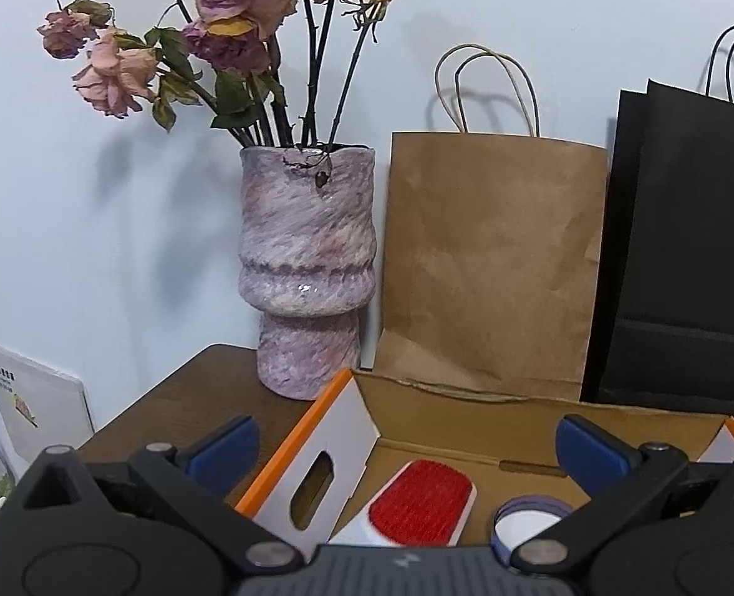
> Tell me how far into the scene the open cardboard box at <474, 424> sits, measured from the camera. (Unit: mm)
357 mm
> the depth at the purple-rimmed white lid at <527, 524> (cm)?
28.6 cm
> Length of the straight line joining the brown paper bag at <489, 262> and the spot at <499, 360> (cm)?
9.0 cm
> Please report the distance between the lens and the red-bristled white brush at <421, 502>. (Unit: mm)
249 mm
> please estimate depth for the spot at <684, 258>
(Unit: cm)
31.4 cm
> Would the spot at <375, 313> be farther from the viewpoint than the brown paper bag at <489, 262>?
Yep
